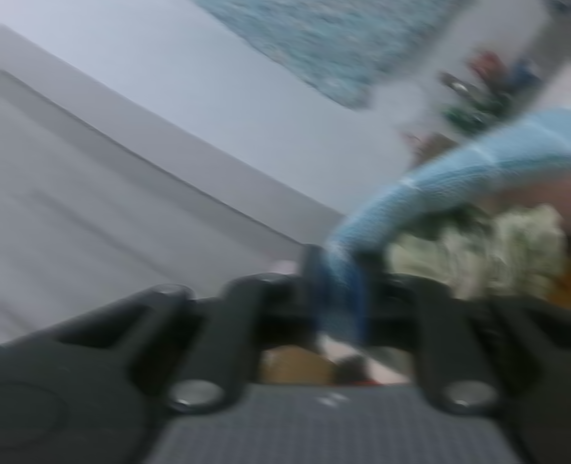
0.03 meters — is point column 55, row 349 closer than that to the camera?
No.

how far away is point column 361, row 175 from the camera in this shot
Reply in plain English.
Point column 361, row 175 has a depth from the camera of 1.83 meters.

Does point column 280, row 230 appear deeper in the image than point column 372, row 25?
Yes.

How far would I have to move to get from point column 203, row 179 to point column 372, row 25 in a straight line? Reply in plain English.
Straight-line distance, point column 203, row 179 to point column 372, row 25: 0.93 meters.

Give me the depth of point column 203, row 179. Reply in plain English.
The distance between the camera and point column 203, row 179 comes out to 1.90 meters.

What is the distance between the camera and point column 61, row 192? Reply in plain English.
By my estimate, point column 61, row 192 is 1.88 meters from the camera.

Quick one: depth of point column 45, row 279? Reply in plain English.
Point column 45, row 279 lies at roughly 1.70 meters from the camera.

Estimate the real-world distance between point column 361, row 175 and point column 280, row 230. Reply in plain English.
Point column 280, row 230 lies at a distance from point column 361, row 175 of about 0.41 meters.

